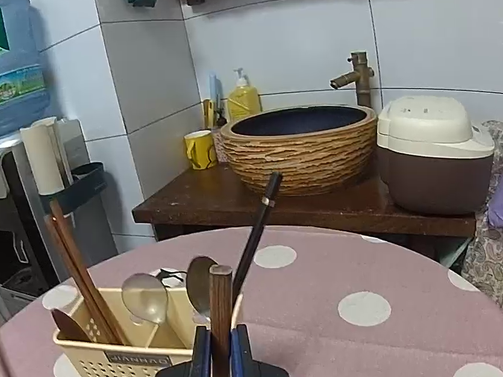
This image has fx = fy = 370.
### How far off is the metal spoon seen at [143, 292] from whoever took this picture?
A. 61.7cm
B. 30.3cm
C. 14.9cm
B

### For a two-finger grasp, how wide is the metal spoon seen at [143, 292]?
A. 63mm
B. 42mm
B

